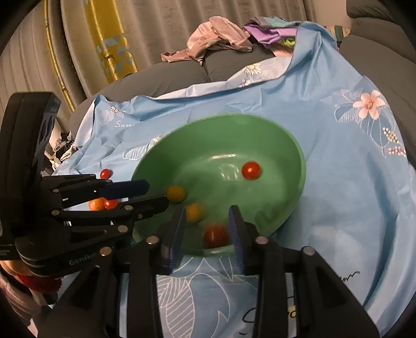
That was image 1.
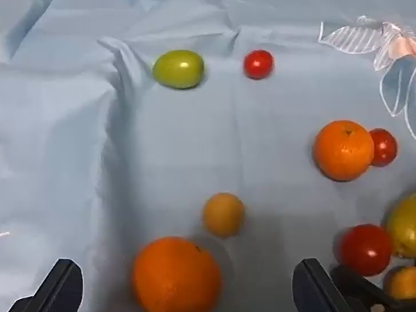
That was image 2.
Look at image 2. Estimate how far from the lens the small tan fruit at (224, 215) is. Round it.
8 inches
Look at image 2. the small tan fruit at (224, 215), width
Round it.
1 inch
